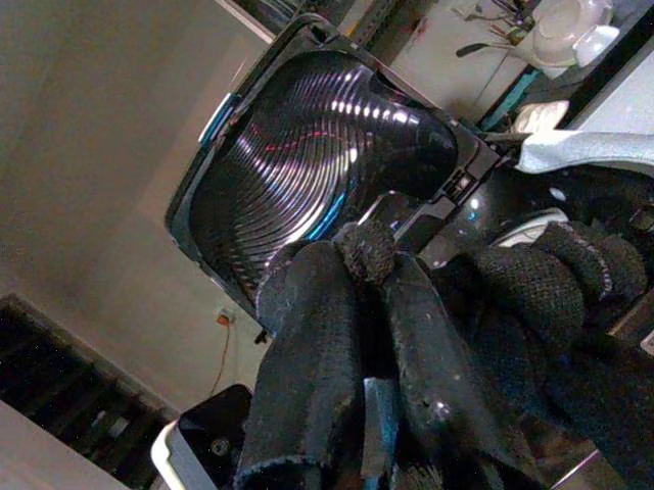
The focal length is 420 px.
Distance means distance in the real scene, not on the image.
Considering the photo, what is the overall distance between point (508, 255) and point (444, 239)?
56.9 centimetres

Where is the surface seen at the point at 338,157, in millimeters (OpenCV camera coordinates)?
(24, -128, 645)

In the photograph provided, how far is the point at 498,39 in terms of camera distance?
116.2 centimetres

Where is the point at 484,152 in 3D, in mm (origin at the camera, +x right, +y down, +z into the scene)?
(230, -124, 586)

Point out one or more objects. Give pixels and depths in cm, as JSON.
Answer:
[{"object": "lid", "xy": [308, 154], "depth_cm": 66.1}]

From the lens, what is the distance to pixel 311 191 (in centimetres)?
66.9

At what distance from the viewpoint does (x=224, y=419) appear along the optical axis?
17.9cm

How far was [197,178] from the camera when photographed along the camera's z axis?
70.3 centimetres

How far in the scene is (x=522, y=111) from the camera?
1002 mm

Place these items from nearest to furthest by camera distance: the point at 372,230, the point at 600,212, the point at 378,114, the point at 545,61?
the point at 372,230, the point at 600,212, the point at 378,114, the point at 545,61

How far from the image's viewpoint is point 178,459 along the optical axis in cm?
17.2

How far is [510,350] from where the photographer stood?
94 mm

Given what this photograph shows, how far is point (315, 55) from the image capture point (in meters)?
0.630

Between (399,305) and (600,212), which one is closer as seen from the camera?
(399,305)

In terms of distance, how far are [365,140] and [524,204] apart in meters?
0.245

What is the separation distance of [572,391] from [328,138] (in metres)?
0.582

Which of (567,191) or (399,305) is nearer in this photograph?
(399,305)

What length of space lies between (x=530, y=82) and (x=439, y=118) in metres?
0.738
